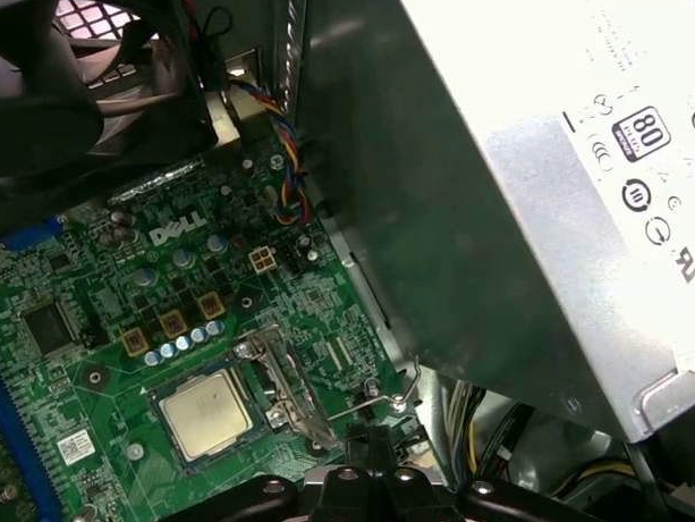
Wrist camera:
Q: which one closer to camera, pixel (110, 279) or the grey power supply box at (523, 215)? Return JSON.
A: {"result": "grey power supply box at (523, 215)"}
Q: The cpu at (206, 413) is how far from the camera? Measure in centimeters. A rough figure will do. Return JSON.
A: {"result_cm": 20}
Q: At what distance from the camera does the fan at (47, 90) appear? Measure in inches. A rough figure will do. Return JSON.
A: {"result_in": 4}
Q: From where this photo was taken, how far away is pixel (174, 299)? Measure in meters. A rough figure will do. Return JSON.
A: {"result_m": 0.21}
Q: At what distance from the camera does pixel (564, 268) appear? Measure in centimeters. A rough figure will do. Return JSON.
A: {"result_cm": 9}
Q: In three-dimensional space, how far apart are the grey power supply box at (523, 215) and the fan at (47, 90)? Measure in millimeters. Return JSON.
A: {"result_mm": 112}
